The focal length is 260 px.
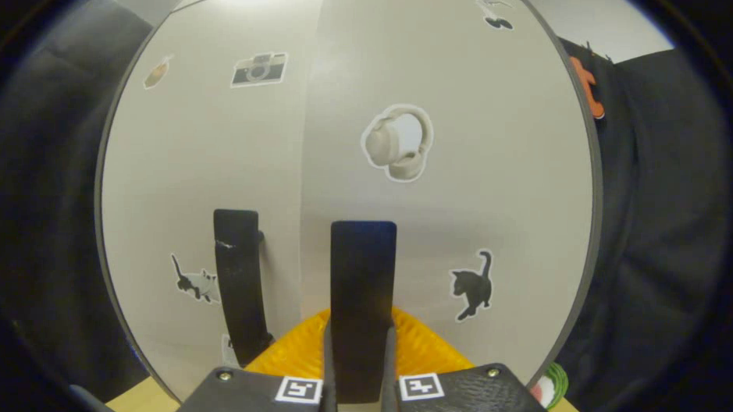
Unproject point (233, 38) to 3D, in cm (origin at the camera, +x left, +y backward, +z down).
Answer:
(12.8, -16.4, -18.7)

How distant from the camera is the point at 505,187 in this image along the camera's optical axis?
0.156 meters

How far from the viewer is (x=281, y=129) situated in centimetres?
16.6

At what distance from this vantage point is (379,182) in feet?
0.507

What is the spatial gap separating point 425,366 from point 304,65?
0.229m

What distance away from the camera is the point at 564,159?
157 mm

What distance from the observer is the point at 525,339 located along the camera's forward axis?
15.8 cm

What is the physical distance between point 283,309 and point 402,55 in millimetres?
232

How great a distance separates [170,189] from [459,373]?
0.237m

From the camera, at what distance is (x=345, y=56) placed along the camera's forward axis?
0.154 meters

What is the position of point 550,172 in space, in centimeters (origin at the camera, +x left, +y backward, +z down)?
(-14.6, -15.7, -3.1)

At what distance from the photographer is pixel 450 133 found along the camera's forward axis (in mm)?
155

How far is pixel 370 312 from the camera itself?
0.373 ft

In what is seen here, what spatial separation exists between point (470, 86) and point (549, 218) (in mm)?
130

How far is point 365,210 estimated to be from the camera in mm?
154

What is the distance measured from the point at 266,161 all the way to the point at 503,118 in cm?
17.9

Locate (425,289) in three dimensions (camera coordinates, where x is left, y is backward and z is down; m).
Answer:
(-0.039, -0.155, 0.063)

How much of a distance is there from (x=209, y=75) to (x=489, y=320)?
33.3 centimetres
